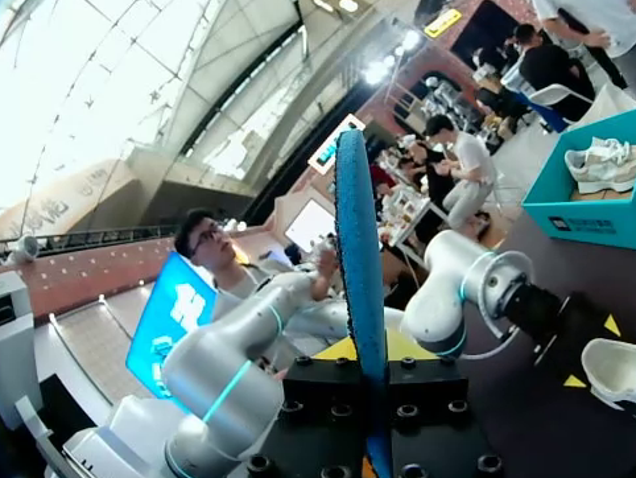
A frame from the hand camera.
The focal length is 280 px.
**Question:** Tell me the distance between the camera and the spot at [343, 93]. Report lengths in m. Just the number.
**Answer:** 6.68

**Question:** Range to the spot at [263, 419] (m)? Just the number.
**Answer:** 0.30

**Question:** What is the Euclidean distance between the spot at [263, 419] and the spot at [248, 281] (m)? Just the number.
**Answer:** 0.81

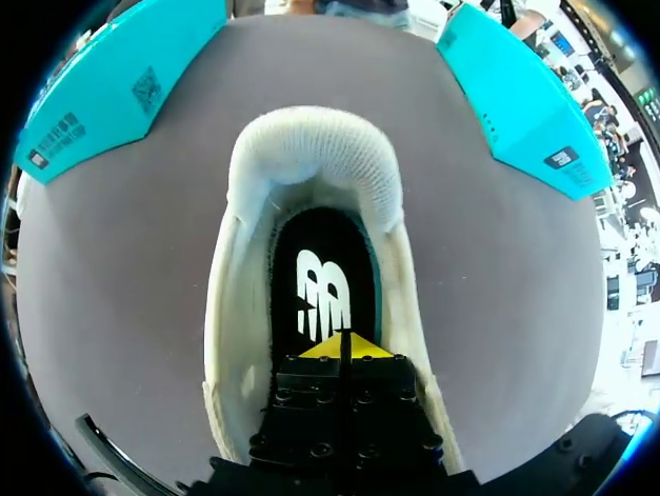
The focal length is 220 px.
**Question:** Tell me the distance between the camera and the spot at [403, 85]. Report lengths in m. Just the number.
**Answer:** 0.21

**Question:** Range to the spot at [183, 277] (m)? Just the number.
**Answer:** 0.14

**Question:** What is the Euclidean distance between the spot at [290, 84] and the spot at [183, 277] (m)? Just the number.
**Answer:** 0.21

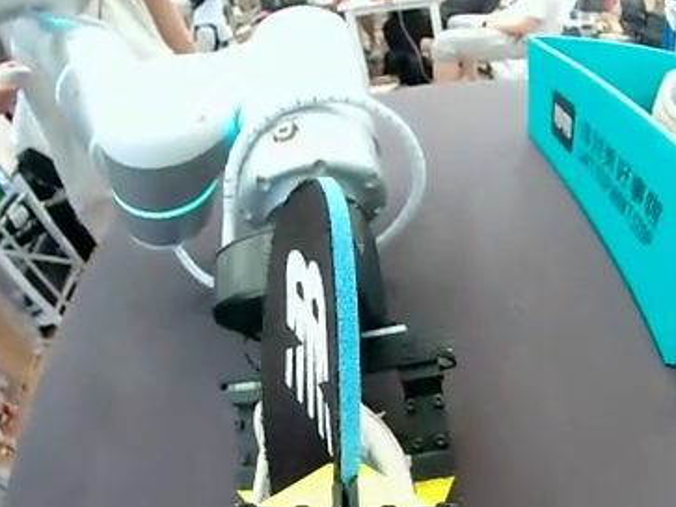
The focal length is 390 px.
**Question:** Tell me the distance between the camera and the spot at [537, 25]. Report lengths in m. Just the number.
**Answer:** 1.49

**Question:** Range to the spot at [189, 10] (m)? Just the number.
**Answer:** 2.39

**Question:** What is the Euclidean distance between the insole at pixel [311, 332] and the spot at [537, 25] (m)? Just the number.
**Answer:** 2.04

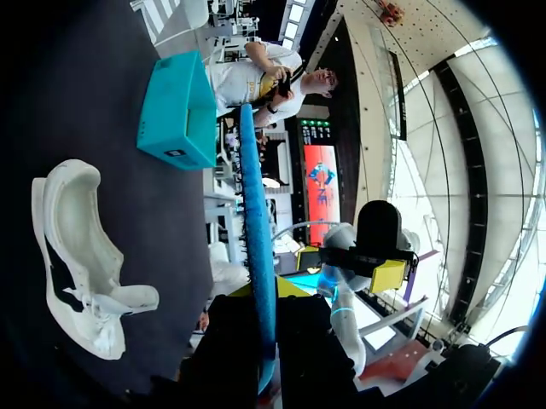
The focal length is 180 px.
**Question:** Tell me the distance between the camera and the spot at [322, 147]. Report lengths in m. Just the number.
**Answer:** 7.11

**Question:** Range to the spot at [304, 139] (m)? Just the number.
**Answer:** 7.14

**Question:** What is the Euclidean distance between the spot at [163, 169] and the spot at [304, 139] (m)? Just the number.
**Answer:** 7.41

